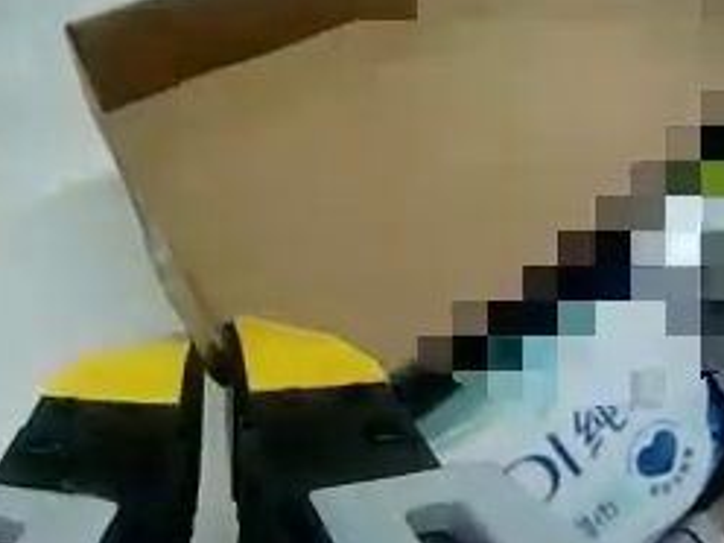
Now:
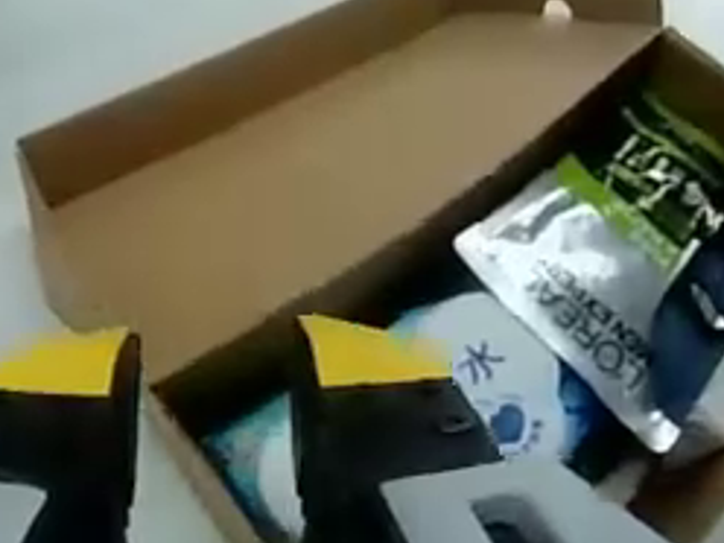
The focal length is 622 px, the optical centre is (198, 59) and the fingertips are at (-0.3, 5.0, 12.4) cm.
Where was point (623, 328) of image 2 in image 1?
out of view
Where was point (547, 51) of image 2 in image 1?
[654, 13]
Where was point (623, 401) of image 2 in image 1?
out of view
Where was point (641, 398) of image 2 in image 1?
out of view
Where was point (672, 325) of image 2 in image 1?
out of view
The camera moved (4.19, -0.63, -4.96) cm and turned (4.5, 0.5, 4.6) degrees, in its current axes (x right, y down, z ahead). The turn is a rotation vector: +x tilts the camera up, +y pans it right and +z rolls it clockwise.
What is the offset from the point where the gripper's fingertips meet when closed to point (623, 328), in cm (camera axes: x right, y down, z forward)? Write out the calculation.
Match in image 1: out of view, so can't triangulate
Depth: about 16.9 cm
Right of the camera: about 15.3 cm
Down from the camera: about 9.7 cm
From the fingertips = (right, down, depth) - fingertips = (15.3, 9.7, 16.9) - (-0.3, 5.0, 12.4) = (15.6, 4.7, 4.5) cm
Would closing now pinch that exact spot? no
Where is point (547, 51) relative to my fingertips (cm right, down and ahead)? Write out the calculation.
Match in image 1: (654, 13)
Lens distortion: too large to triangulate
Depth: about 28.5 cm
Right of the camera: about 18.0 cm
Down from the camera: about -0.4 cm
From the fingertips = (right, down, depth) - fingertips = (18.0, -0.4, 28.5) - (-0.3, 5.0, 12.4) = (18.3, -5.4, 16.1) cm
Would closing now pinch that exact spot? no
